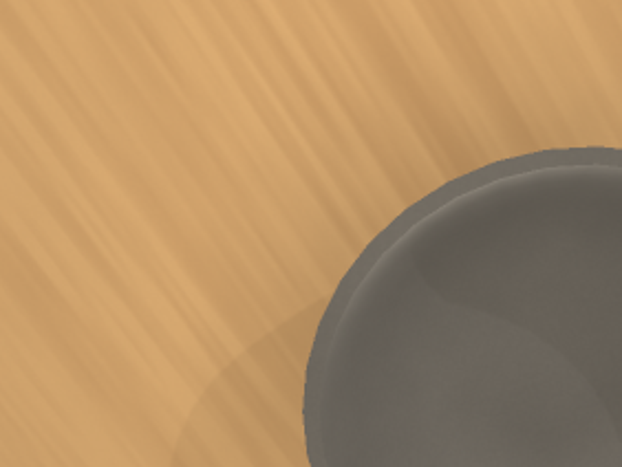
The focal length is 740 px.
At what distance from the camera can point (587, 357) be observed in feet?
0.494

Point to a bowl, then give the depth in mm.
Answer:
(570,391), 153 mm

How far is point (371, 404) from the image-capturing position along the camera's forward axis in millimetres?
149

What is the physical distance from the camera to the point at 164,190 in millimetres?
158

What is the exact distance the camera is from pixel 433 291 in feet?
0.490
